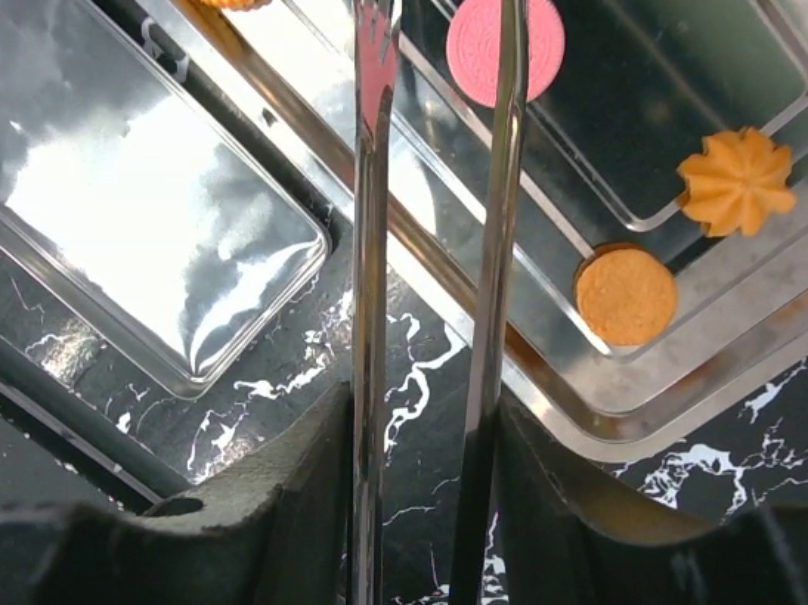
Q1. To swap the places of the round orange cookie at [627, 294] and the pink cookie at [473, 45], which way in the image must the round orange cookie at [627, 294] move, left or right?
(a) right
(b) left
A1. (b)

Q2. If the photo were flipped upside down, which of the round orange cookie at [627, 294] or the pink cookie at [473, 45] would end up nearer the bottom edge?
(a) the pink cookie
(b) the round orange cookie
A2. (a)

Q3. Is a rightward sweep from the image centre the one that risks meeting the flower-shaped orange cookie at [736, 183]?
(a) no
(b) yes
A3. (b)

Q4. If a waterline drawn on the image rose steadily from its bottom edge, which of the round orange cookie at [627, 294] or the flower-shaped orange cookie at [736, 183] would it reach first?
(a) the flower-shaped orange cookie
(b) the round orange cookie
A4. (b)

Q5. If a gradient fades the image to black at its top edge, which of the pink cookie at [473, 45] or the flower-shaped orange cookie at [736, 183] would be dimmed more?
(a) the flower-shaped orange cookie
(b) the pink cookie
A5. (b)

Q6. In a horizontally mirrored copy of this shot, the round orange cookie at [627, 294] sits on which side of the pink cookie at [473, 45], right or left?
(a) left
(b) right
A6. (a)

